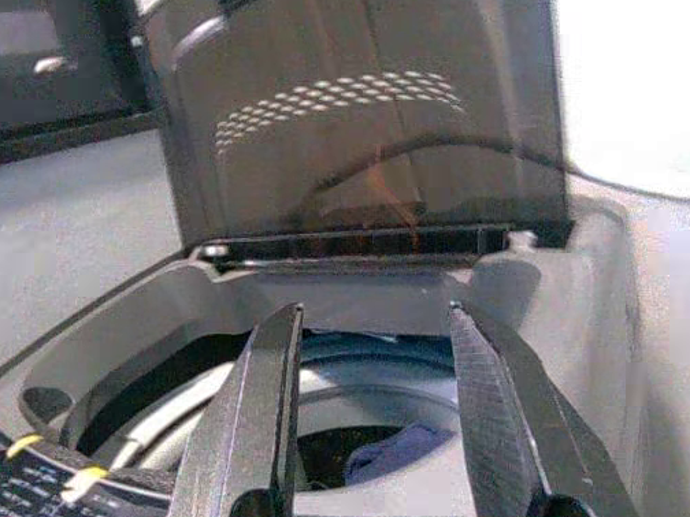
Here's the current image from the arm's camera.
point (321,70) camera range (m)	0.506
point (373,430) distance to camera (m)	0.589
distance camera to point (490,59) (m)	0.428
nearest pick (point (240,509), point (17,371))	point (240,509)
distance between point (490,59) and point (180,220) (m)	0.404
camera-to-point (143,293) distance (m)	0.578
point (180,220) distance from viewpoint (m)	0.661
